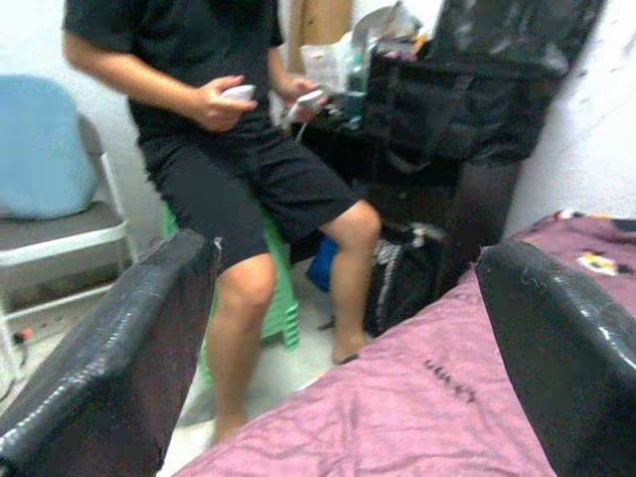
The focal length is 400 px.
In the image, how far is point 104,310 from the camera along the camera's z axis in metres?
0.06

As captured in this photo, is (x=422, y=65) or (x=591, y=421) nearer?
(x=591, y=421)

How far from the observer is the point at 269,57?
1.04 metres

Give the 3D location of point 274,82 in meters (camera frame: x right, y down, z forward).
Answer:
(-0.113, -0.400, 1.056)

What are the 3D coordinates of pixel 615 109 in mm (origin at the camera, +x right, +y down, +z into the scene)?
(792, -337, 1078)

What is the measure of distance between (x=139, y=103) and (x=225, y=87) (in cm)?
23.5

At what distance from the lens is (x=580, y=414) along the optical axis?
6.7 cm

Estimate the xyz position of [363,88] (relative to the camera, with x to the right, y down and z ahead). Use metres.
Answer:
(0.155, -0.505, 1.389)

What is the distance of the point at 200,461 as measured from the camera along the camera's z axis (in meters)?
0.54

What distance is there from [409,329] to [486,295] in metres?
0.71

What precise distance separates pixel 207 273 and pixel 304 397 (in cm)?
59.0

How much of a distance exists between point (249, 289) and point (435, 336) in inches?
14.83

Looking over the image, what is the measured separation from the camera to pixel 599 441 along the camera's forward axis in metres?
0.06

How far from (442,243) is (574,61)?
60.7 cm

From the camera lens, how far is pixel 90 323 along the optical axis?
0.06 m

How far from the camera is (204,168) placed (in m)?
0.92

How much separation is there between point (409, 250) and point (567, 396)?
119.4 centimetres

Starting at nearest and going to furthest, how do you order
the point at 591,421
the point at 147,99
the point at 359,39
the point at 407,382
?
1. the point at 591,421
2. the point at 407,382
3. the point at 147,99
4. the point at 359,39

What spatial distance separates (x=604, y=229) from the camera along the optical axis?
1.09 meters

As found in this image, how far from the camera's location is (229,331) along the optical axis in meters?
0.86

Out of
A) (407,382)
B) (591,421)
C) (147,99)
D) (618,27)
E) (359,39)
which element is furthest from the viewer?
(359,39)

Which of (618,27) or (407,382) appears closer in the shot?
(407,382)

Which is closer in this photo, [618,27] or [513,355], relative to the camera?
[513,355]
